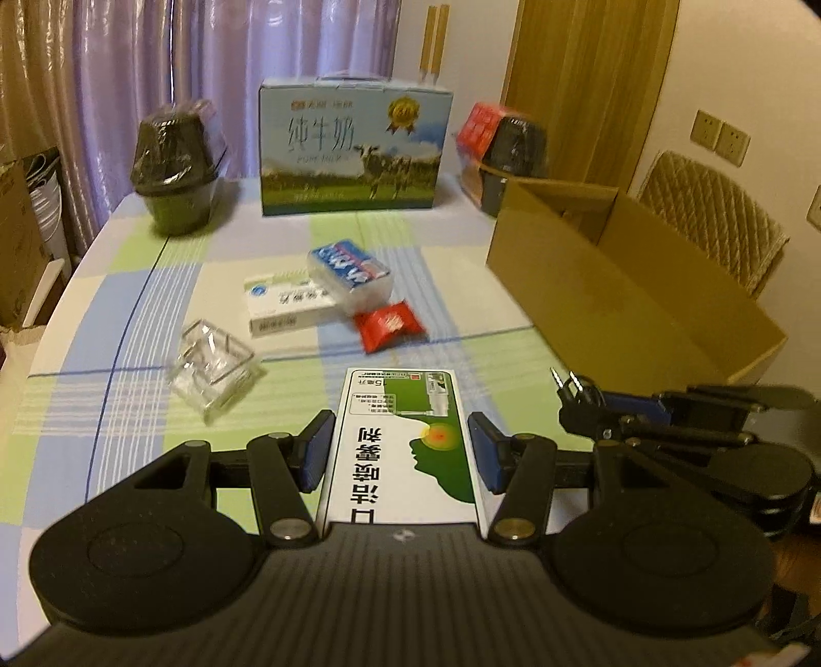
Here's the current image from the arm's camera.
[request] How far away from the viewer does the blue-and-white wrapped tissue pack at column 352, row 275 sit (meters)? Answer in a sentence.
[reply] Relative to the camera, the blue-and-white wrapped tissue pack at column 352, row 275 sits at a depth of 0.361 meters.
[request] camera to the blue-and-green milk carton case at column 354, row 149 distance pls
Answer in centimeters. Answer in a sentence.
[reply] The z-distance from the camera to the blue-and-green milk carton case at column 354, row 149 is 50.7 centimeters.
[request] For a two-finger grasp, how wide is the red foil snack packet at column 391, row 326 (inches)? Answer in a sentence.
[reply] Width-wise, the red foil snack packet at column 391, row 326 comes in at 1.4 inches.
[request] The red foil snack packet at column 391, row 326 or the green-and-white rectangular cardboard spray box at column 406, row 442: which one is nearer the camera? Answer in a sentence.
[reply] Of the red foil snack packet at column 391, row 326 and the green-and-white rectangular cardboard spray box at column 406, row 442, the one in front from the camera's view is the green-and-white rectangular cardboard spray box.
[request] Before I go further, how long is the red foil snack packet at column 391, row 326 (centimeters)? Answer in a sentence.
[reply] Measured end to end, the red foil snack packet at column 391, row 326 is approximately 5.9 centimeters.
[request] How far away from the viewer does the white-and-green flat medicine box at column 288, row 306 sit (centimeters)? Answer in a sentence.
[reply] The distance from the camera to the white-and-green flat medicine box at column 288, row 306 is 36.6 centimeters.
